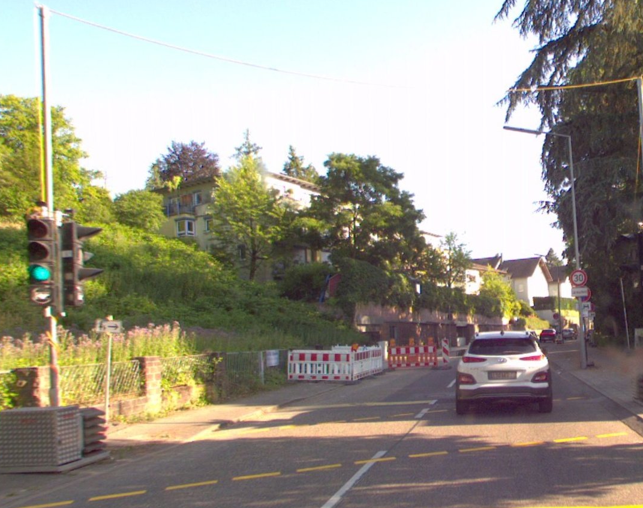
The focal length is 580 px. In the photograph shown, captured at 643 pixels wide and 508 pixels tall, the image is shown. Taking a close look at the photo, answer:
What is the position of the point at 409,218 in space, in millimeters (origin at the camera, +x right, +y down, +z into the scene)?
(6434, -2579, 42438)

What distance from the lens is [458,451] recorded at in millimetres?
7189

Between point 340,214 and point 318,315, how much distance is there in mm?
10768

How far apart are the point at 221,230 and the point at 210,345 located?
32647 millimetres

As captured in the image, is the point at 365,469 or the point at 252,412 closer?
the point at 365,469

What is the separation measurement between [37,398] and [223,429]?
9.33 ft

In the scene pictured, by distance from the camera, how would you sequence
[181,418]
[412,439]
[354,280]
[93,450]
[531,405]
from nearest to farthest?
[412,439], [93,450], [531,405], [181,418], [354,280]

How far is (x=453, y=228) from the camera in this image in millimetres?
65772

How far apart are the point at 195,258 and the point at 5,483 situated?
32.9 metres

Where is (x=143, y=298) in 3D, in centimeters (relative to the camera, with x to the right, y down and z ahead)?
(-658, 185, 2580)

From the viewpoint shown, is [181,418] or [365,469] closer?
[365,469]

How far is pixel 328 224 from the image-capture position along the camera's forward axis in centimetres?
4738

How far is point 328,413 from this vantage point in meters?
12.4

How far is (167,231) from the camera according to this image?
56704mm

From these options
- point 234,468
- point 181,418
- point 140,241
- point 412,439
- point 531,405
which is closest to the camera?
point 234,468

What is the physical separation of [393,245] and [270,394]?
2737 centimetres

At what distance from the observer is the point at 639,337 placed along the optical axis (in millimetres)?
21745

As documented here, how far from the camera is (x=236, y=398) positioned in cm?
1604

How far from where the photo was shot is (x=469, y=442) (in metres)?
7.71

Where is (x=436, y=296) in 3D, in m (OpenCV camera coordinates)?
(10.79, 3.79, 54.34)

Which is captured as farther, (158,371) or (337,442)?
(158,371)

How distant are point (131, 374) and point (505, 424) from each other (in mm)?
7812

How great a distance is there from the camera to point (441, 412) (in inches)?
432
